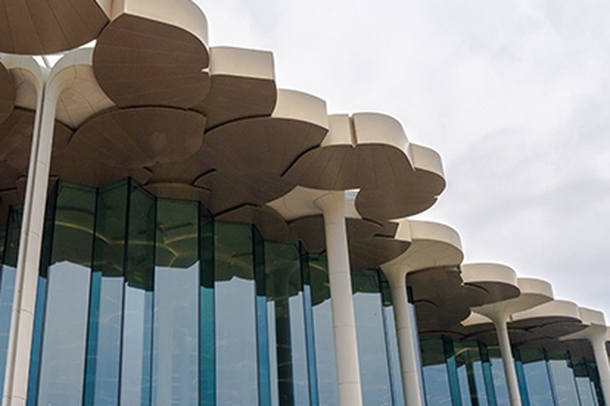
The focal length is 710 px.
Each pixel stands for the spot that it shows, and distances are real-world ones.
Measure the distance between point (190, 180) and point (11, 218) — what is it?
8317 millimetres

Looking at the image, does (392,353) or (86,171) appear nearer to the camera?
(86,171)

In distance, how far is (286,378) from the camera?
29801 millimetres

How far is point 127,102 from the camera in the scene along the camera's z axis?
71.3 ft

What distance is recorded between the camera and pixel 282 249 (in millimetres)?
32676

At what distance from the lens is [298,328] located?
103 feet

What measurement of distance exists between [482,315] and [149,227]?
2355 centimetres

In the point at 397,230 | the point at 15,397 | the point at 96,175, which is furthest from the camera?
the point at 397,230

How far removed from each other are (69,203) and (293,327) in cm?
1131

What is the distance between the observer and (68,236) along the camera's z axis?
26.0m

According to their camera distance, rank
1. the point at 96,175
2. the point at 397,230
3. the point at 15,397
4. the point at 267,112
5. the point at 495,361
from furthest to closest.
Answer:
the point at 495,361
the point at 397,230
the point at 96,175
the point at 267,112
the point at 15,397

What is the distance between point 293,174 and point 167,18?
920 cm

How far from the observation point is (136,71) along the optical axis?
19982mm

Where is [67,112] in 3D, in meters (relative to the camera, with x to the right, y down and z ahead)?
(-8.09, -3.08, 23.30)

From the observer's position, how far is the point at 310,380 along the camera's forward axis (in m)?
30.5

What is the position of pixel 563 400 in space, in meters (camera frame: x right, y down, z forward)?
(17.16, 13.41, 49.39)

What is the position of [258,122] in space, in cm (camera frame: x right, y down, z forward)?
(-157, -258, 2301)

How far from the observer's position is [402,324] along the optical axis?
3409 cm

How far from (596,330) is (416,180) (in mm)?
24448

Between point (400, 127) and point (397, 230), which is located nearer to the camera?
point (400, 127)

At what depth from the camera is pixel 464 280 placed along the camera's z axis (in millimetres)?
36478

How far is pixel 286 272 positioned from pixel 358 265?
12.6 feet

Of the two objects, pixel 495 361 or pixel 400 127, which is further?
pixel 495 361
